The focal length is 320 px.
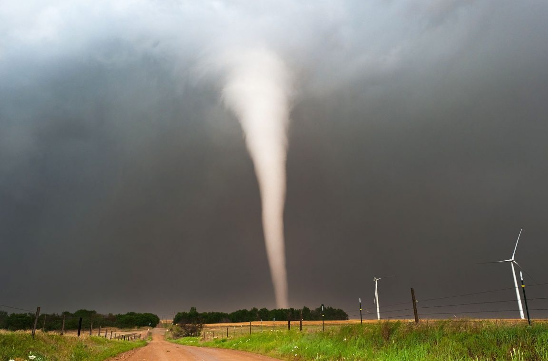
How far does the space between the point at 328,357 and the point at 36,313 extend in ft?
75.1

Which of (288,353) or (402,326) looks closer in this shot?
(402,326)

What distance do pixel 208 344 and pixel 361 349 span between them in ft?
120

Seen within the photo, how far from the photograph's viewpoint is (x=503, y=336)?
1192cm

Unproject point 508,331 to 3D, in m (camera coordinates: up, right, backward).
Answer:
(-5.72, 8.88, -12.27)

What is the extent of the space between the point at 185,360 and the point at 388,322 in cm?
1328

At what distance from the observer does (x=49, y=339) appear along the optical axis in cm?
2392

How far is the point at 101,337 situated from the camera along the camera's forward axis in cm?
4588

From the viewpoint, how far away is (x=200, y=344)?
4888cm

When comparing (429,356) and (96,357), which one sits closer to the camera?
(429,356)

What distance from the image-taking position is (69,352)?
2158 cm

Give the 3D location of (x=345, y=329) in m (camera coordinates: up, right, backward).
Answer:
(-9.87, 4.71, -21.44)

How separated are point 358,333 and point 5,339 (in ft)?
69.1

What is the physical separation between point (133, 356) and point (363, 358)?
20.4m

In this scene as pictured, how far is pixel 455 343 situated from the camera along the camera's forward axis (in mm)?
12867

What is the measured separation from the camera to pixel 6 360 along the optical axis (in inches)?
583

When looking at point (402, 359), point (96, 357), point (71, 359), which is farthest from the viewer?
point (96, 357)

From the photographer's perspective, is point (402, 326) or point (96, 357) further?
point (96, 357)

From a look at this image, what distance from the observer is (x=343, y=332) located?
68.6 feet

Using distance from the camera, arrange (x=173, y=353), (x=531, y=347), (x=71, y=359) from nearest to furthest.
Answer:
(x=531, y=347)
(x=71, y=359)
(x=173, y=353)

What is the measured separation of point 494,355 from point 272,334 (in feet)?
88.0

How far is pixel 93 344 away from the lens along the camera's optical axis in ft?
107

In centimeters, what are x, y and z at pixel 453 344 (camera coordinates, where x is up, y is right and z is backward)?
(-647, 708, -1279)
